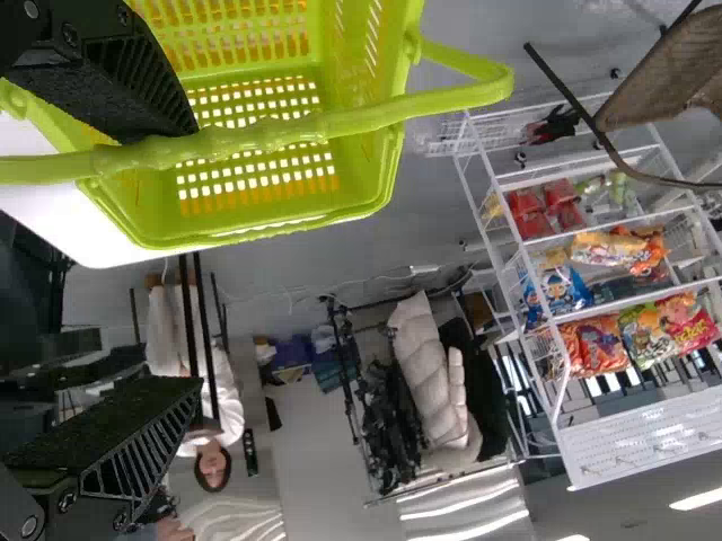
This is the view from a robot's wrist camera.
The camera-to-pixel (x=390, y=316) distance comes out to 3.50 m.
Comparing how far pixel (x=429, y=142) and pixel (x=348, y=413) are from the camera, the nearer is pixel (x=429, y=142).
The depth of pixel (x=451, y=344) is 3.58 m.
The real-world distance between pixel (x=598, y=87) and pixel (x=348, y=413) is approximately 2.82 m.
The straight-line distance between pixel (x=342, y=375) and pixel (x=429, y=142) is 2.22 m.
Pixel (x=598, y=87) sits 1.89 m from the camera.
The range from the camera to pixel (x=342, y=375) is 3.60 m.
